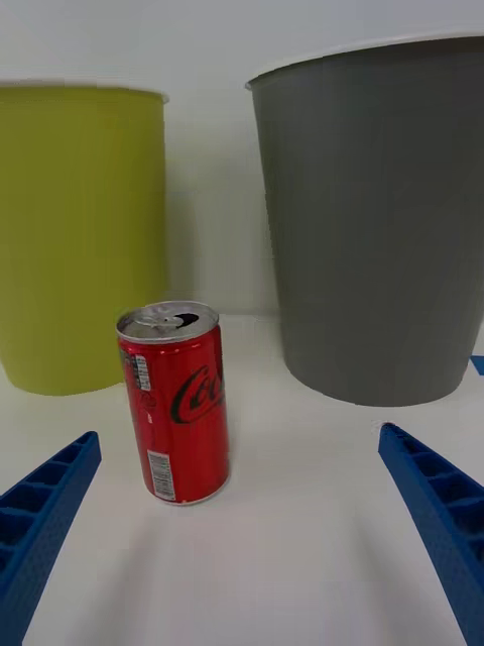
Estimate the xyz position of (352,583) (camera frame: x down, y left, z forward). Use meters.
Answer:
(0.117, -0.050, 0.176)

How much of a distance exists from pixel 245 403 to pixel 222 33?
0.343m

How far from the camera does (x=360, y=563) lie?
0.185 metres

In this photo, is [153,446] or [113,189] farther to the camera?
[113,189]

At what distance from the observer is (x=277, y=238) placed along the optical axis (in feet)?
0.984

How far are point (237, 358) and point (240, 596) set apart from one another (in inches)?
8.95

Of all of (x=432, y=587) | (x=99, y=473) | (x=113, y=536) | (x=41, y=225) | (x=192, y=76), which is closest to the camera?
(x=432, y=587)

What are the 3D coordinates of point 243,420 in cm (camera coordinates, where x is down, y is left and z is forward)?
(7.1, -0.2, 29.3)

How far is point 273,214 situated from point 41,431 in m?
0.237

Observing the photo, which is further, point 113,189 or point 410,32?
point 410,32

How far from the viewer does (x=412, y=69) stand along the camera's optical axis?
0.637ft

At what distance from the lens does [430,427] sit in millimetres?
272

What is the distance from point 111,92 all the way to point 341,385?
261 millimetres

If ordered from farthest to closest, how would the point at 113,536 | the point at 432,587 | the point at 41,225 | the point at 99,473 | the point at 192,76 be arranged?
the point at 192,76 → the point at 41,225 → the point at 99,473 → the point at 113,536 → the point at 432,587

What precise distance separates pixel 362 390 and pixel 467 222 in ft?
0.439

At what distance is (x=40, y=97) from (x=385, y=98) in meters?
0.202

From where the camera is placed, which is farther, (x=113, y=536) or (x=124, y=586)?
(x=113, y=536)

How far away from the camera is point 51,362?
1.061 feet

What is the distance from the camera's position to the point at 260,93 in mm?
258

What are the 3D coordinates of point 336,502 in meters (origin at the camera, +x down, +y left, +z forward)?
(0.099, -0.053, 0.219)

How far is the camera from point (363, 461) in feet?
0.808

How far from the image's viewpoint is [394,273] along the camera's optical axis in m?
0.251

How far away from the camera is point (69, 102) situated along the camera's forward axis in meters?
0.247
